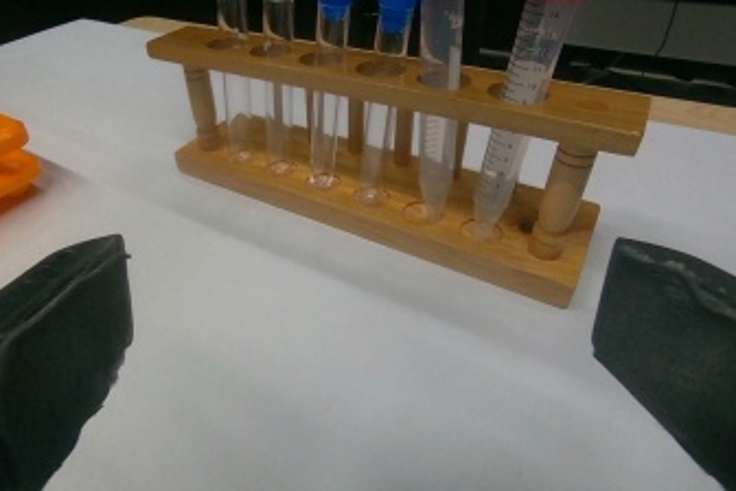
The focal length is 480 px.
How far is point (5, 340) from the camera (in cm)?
5.7
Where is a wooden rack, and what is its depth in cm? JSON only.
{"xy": [592, 119], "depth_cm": 16.7}
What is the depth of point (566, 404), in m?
0.17
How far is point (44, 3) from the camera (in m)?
1.22
